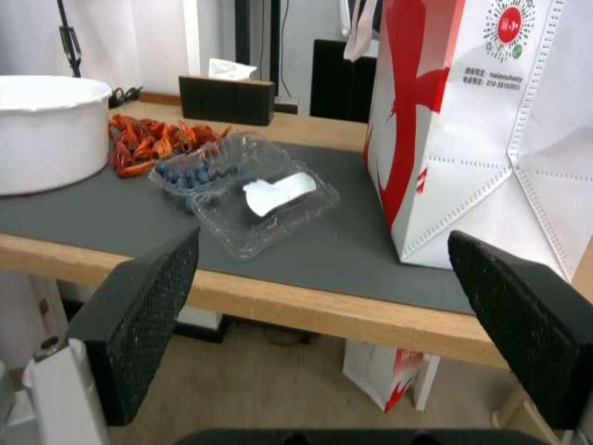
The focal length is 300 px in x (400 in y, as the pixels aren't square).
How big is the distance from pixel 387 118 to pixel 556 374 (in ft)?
1.143

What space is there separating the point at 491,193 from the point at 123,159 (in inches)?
20.53

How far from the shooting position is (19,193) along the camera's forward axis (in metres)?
0.405

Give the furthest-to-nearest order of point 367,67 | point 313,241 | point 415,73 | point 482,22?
point 367,67, point 313,241, point 415,73, point 482,22

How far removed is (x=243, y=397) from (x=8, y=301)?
0.842 meters

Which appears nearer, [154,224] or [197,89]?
[154,224]

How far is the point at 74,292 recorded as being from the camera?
1.257m

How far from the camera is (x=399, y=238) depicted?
1.144ft

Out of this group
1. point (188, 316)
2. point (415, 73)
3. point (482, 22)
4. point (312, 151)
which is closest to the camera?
point (482, 22)

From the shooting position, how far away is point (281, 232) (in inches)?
14.55

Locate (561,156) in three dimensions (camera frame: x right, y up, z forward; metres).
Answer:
(0.262, 0.052, 0.297)

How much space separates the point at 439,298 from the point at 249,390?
3.255ft

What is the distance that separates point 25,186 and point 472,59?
552 millimetres

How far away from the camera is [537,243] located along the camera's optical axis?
0.329 metres

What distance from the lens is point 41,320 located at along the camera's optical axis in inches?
43.24

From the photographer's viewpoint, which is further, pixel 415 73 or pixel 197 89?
pixel 197 89

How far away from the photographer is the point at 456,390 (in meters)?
1.212

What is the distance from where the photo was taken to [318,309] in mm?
286

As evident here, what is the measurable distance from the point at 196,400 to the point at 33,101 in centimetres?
87.3

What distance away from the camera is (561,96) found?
0.920 ft

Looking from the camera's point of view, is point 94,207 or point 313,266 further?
point 94,207

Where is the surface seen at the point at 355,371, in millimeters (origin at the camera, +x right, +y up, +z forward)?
(219, -432, 1175)

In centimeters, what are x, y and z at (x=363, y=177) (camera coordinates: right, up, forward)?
(11.7, 6.5, 54.6)
